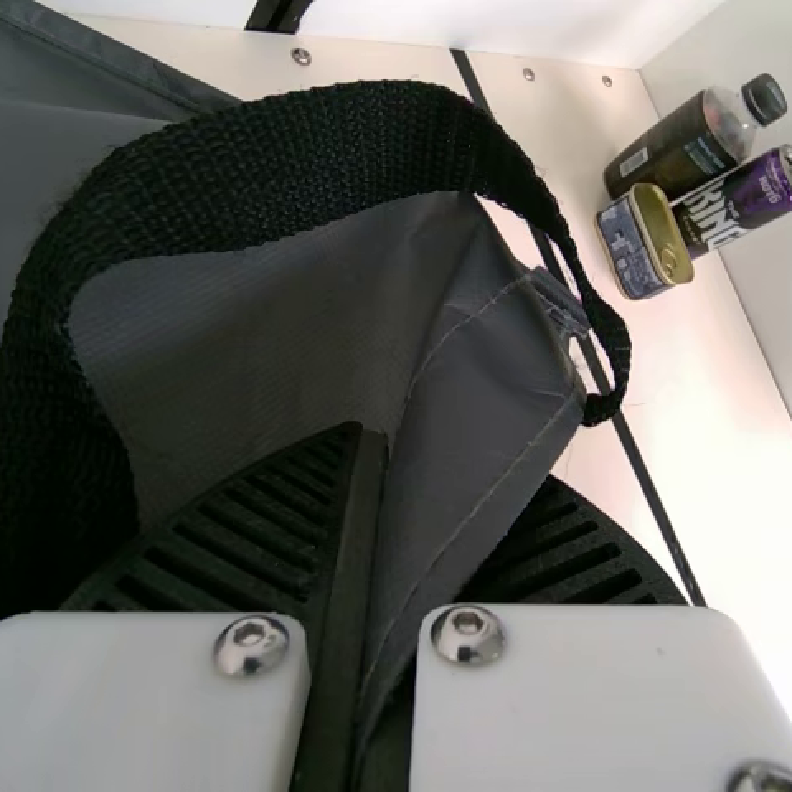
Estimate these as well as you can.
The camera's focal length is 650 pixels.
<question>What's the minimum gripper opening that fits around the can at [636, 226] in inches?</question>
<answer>2.6</answer>
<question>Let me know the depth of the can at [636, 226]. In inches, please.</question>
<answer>22.4</answer>
